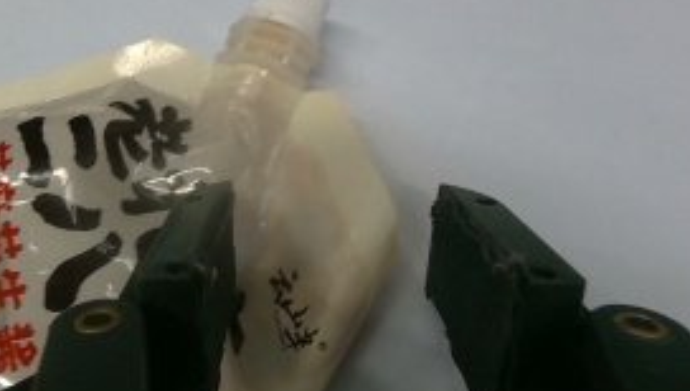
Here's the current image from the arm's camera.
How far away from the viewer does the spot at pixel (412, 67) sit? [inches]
around 6 inches

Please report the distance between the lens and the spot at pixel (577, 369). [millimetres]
around 71 millimetres

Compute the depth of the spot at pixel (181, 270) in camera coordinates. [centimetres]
around 7 centimetres

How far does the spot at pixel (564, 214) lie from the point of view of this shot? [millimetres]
around 124 millimetres

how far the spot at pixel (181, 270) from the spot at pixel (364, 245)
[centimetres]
around 4 centimetres

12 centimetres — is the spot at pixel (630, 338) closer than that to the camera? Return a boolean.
true

